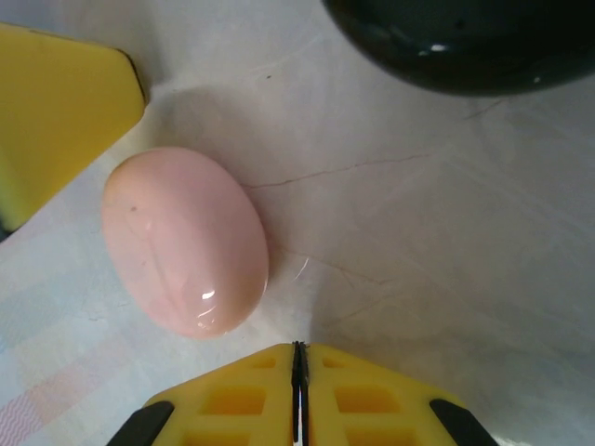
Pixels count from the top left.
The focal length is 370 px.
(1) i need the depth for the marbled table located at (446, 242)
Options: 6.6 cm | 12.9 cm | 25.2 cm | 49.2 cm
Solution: 6.6 cm
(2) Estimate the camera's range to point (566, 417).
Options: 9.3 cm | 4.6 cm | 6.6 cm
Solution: 6.6 cm
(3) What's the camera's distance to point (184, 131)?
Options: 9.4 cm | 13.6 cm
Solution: 9.4 cm
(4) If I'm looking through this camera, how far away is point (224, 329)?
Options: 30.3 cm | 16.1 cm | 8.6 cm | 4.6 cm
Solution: 8.6 cm
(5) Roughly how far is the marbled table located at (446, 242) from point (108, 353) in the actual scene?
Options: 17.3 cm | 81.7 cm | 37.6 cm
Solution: 17.3 cm
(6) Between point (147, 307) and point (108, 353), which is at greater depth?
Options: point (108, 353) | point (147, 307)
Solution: point (108, 353)
